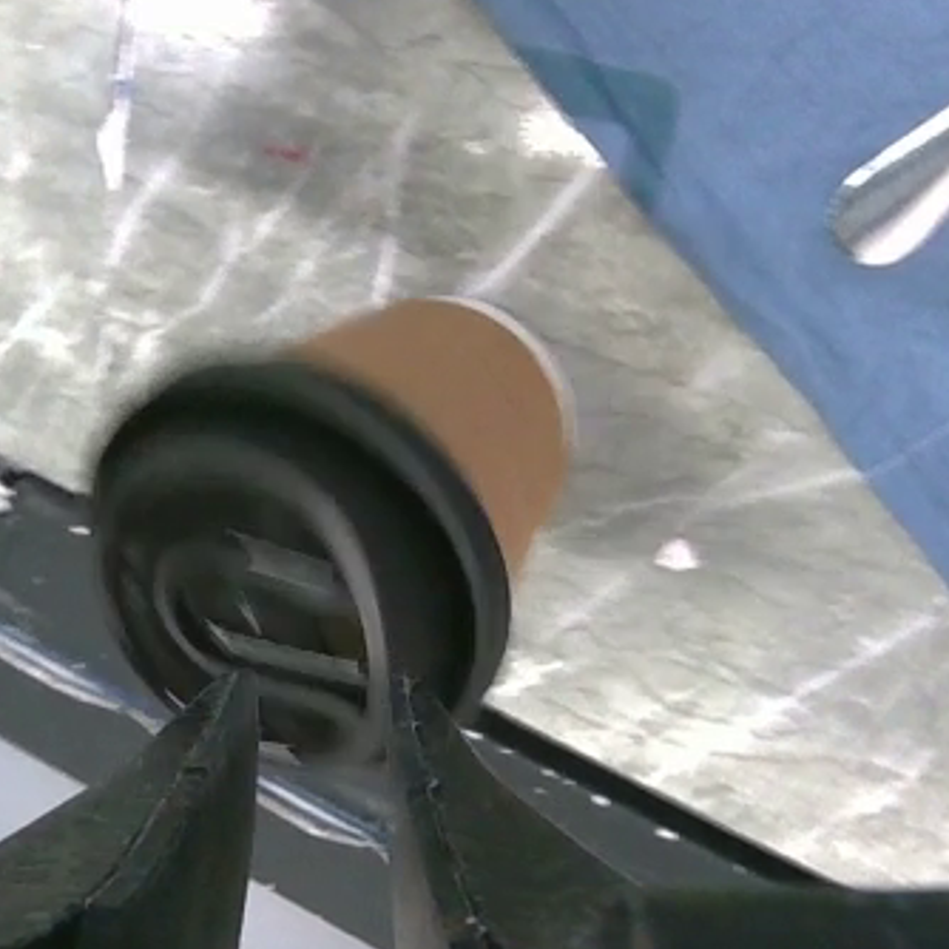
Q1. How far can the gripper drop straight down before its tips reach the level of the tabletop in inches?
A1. 5.6 in

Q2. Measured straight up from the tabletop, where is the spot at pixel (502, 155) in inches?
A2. 0.0 in

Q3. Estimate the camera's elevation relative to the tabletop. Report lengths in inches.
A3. 9.7 in

